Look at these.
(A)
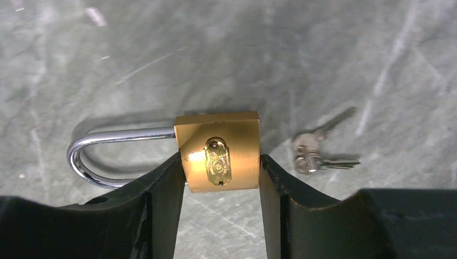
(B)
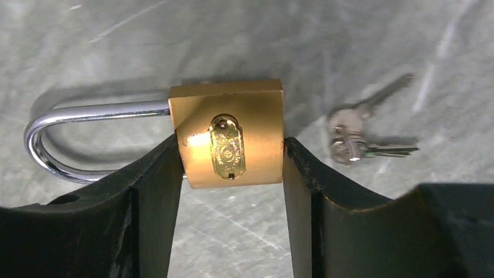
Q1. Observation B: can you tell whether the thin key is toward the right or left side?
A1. right

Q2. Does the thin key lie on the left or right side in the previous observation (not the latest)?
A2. right

